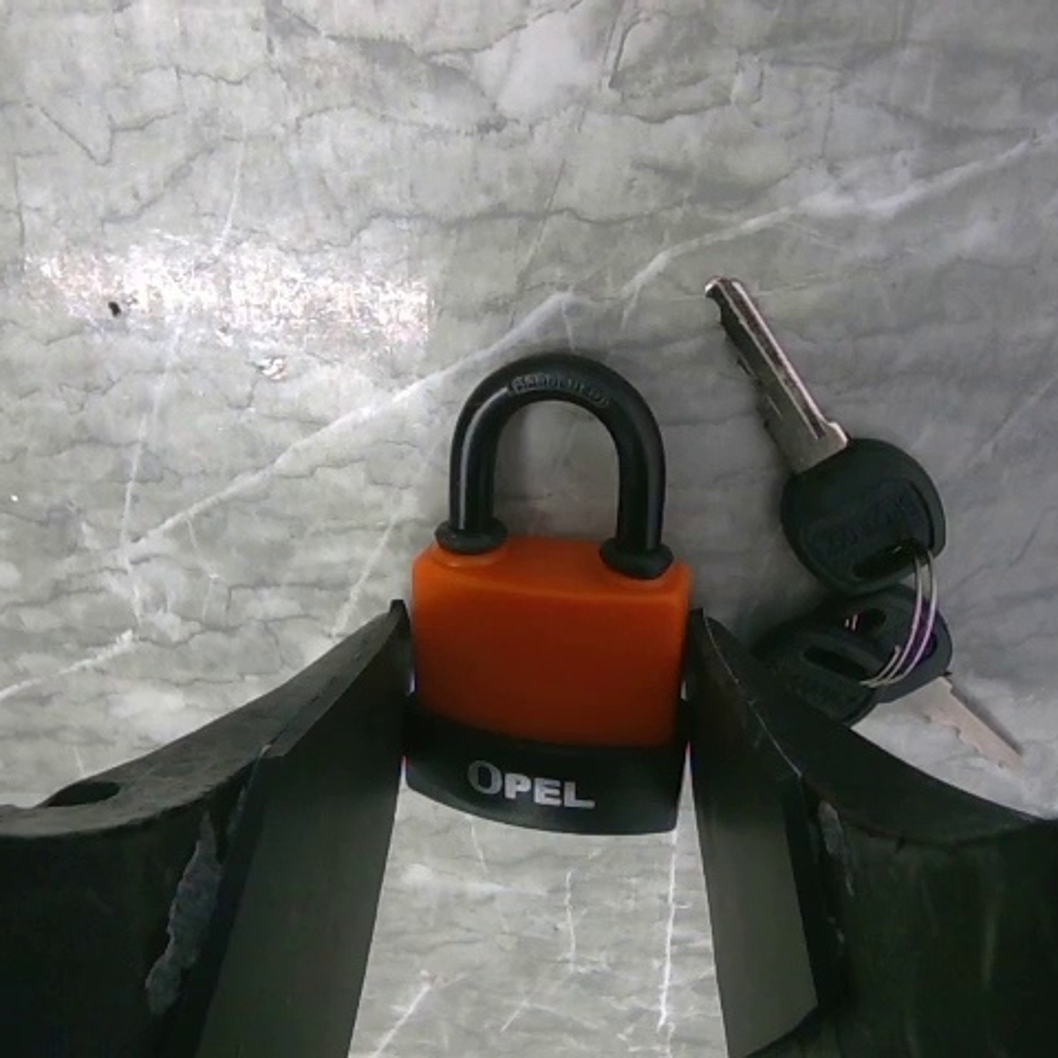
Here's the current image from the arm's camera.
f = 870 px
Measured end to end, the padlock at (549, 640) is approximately 0.072 m.
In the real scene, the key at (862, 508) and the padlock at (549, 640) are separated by 0.050 m, point to point.
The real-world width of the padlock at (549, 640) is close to 0.040 m.
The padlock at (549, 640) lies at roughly 0.127 m from the camera.
